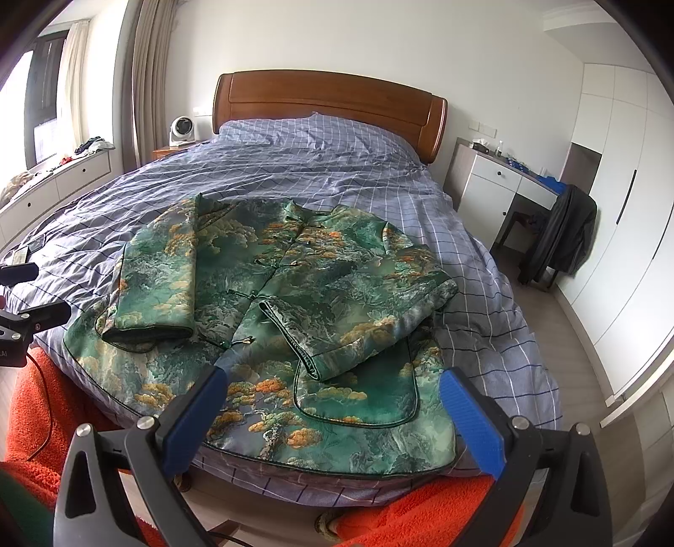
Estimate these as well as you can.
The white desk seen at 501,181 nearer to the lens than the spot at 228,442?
Nope.
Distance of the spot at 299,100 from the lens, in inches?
64 inches.
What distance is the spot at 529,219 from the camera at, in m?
1.73 metres.
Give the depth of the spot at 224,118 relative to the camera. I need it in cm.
171 centimetres.
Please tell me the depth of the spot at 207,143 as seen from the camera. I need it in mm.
1437 millimetres.
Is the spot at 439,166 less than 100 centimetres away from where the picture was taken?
Nope.
